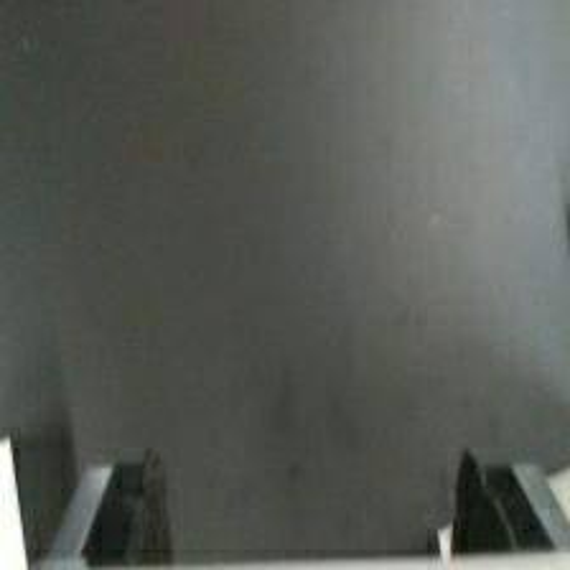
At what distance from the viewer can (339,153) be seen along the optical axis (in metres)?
0.238

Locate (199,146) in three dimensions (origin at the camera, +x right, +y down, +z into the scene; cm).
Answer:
(-5.2, -4.4, 23.4)

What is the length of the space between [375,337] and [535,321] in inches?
3.85

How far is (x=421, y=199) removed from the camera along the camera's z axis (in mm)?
241

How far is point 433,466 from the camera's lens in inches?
9.40

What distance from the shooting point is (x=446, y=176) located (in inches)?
9.53

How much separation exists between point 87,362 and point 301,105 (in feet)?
0.485

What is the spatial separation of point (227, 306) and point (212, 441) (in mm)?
44

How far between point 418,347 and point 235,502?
0.390ft

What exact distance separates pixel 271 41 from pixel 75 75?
11.3cm

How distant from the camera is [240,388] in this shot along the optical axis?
0.232m

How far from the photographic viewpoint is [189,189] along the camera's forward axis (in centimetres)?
23.3

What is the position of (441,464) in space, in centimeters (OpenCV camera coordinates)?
(9.0, 6.1, 23.9)

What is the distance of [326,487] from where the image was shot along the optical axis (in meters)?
0.235

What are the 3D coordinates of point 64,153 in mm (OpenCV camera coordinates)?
(-127, -40, 229)

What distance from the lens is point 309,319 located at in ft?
0.772

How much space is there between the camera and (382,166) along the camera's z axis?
0.240 meters

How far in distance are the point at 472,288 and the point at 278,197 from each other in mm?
120
